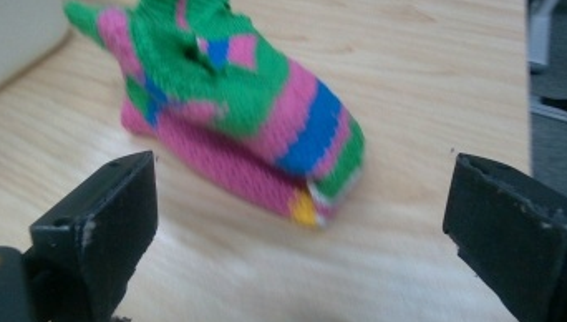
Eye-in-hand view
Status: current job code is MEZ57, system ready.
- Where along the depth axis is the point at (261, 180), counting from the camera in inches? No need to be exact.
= 6
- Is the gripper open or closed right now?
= The gripper is open.
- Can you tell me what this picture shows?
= A colourful striped knitted item lies on a light wood-look surface, with two black gripper fingers at the edges of the view.
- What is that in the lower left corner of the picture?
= It looks like one of the gripper's black fingers.
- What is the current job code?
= The current job code is MEZ57.
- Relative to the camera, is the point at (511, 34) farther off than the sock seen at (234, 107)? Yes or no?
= yes
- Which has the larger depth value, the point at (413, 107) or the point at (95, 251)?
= point at (413, 107)
